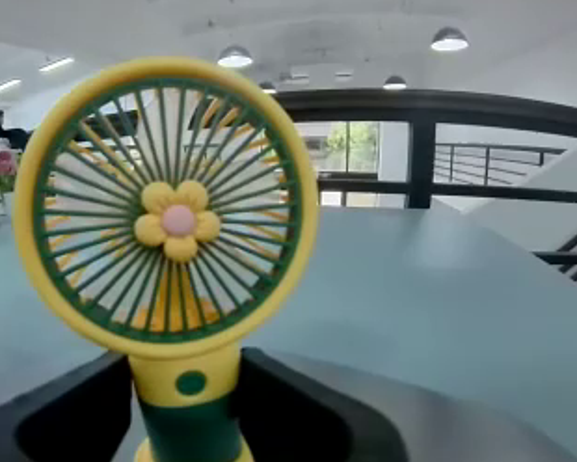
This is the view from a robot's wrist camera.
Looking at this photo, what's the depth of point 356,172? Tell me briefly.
In camera coordinates, point 356,172 has a depth of 24 feet.
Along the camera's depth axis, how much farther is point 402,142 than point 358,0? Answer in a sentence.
The offset in depth of point 402,142 relative to point 358,0 is 9 feet.
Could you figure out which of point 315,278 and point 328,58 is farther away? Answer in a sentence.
Of point 315,278 and point 328,58, the one with the larger depth is point 328,58.
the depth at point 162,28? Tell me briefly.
By my estimate, point 162,28 is 12 feet from the camera.
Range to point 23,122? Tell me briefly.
Point 23,122 is at a depth of 13 feet.
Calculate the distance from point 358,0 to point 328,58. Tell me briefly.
The 3D distance between point 358,0 and point 328,58 comes to 5 feet.
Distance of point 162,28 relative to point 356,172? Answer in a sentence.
The segment joining point 356,172 and point 162,28 has a length of 18 feet.
